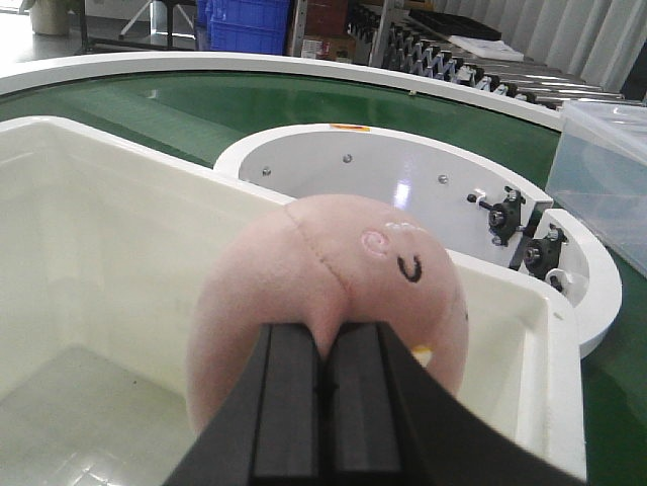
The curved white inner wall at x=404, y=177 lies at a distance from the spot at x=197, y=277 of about 73.4 cm.
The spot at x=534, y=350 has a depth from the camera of 26.2 cm.
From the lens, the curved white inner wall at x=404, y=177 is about 104.4 cm away.
